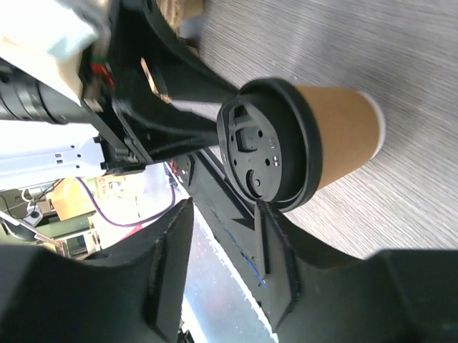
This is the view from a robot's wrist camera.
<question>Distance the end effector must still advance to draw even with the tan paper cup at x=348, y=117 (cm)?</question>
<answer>5.3</answer>
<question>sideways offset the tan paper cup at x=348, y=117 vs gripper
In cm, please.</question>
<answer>right 7.5</answer>
